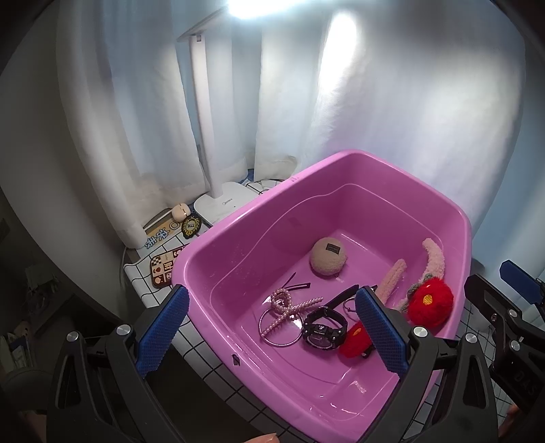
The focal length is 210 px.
nearest to cam (the black hair pin @ (x=298, y=285)|the pink plastic tub @ (x=255, y=245)) = The pink plastic tub.
nearest to cam (the beige round puff @ (x=329, y=256)|the black watch @ (x=324, y=329)) = The black watch.
nearest to cam (the red flower @ (x=430, y=302)|the small earbud case @ (x=180, y=211)) = The red flower.
nearest to cam (the pearl hair clip @ (x=290, y=307)|the spot at pixel (x=191, y=231)) = The pearl hair clip @ (x=290, y=307).
nearest to cam (the white desk lamp @ (x=223, y=201)|the spot at pixel (x=409, y=128)) = The spot at pixel (x=409, y=128).
